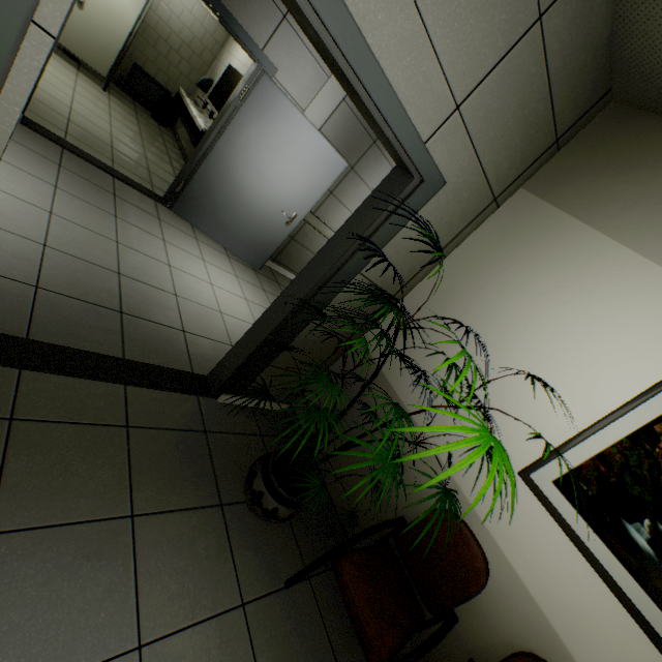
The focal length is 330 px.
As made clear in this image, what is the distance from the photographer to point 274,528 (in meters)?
2.11

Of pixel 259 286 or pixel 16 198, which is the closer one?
pixel 16 198

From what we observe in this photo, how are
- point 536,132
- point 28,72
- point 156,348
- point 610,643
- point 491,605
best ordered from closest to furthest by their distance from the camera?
1. point 28,72
2. point 610,643
3. point 491,605
4. point 536,132
5. point 156,348

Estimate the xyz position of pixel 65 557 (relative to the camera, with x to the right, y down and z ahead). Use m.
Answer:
(-1.06, 0.90, 1.32)

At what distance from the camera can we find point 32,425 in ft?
5.11

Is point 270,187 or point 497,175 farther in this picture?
point 270,187

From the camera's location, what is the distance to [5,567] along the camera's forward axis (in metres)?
1.19

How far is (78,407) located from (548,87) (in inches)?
123

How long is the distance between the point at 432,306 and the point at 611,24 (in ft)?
5.78

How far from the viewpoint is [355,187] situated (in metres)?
5.48

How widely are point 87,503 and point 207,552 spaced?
630mm

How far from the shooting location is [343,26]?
125 cm

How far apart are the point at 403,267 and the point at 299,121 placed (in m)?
2.94

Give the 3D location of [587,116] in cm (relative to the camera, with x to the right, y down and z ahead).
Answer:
(164, -138, 212)

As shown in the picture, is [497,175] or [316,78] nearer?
[497,175]

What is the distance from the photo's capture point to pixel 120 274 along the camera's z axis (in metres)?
2.79

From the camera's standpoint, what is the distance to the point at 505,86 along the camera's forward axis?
173 cm

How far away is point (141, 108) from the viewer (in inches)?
287

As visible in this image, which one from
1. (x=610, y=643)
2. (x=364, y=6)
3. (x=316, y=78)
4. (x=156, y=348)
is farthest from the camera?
(x=316, y=78)

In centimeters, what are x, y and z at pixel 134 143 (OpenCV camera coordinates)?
(-318, -304, 537)

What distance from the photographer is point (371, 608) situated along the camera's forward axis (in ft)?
5.32

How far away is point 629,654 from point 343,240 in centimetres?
242

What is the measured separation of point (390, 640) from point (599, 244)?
2392 mm
